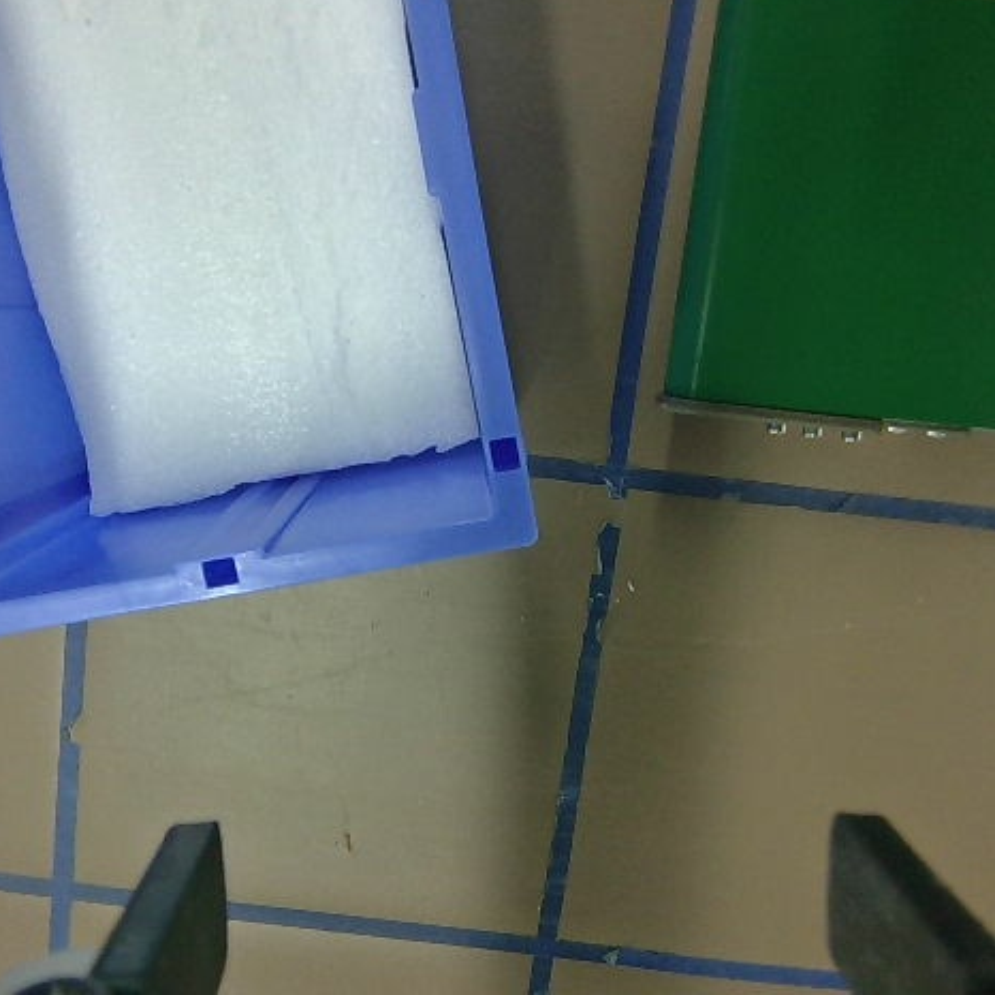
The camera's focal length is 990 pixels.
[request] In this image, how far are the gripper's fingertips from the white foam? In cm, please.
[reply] Distance from the claw tips to the white foam is estimated at 30.6 centimeters.
